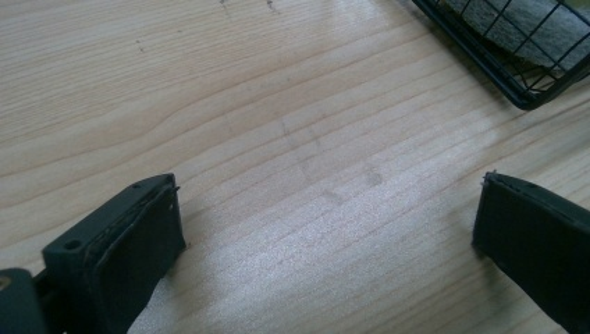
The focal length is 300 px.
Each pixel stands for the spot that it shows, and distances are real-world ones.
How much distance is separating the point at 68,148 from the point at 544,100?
0.584ft

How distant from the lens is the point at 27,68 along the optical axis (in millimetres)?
133

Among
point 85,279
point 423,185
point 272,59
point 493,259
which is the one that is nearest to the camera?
point 85,279

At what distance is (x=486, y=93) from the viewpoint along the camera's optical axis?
125 mm

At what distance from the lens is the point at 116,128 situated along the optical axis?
11.9 cm

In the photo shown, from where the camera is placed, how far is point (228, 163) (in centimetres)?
11.2

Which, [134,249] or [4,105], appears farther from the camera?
[4,105]

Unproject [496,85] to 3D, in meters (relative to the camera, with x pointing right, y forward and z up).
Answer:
(0.081, 0.121, 0.033)

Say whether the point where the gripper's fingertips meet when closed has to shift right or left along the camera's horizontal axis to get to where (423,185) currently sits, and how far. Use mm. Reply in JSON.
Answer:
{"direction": "right", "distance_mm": 36}

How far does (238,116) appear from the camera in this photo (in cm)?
12.2

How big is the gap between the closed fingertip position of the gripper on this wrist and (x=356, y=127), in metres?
0.03

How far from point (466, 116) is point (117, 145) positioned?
138mm

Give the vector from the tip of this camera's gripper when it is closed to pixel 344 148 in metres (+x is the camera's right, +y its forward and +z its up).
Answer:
(0.009, 0.001, 0.015)

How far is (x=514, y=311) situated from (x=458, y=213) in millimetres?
32

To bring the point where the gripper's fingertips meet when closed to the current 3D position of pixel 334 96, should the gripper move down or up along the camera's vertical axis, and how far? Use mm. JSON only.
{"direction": "up", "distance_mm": 37}

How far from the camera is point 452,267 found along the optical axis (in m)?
0.10

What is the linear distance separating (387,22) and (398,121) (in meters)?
0.06

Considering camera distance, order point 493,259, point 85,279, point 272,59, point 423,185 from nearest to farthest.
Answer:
point 85,279 → point 493,259 → point 423,185 → point 272,59

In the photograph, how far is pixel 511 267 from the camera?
0.251 feet

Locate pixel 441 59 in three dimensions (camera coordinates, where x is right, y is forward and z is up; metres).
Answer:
(0.065, 0.134, 0.048)

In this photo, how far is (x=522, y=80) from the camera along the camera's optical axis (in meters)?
0.12

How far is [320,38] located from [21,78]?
133 mm

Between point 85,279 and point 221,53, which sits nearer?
point 85,279

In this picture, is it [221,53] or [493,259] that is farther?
[221,53]

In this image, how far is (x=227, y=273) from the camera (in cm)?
9.5

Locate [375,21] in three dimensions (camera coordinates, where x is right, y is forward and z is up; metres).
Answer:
(0.039, 0.145, 0.070)

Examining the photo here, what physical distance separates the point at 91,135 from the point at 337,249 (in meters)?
0.10
